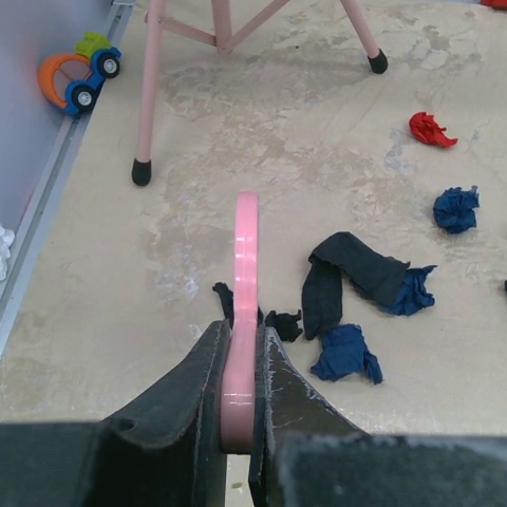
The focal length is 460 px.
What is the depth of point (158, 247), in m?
0.439
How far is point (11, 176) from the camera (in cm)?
47.9
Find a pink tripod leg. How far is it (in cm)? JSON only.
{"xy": [142, 173], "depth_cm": 45.7}
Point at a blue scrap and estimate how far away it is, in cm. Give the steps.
Pixel: (346, 358)
Opposite edges: (346, 375), (350, 325)
Size in the image = √((350 − 346)² + (375 − 325)²) = 50 px
Actual size ≈ 4.3 cm
Distance = focal length × actual size / size in the image = 460 × 4.3 / 50 = 39.6 cm
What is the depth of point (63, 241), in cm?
44.2
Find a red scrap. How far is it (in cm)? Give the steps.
Pixel: (425, 127)
Opposite edges: (413, 115), (444, 147)
Size in the image = √((444 − 413)² + (147 − 115)²) = 45 px
Actual size ≈ 4.8 cm
Distance = focal length × actual size / size in the image = 460 × 4.8 / 45 = 49.1 cm
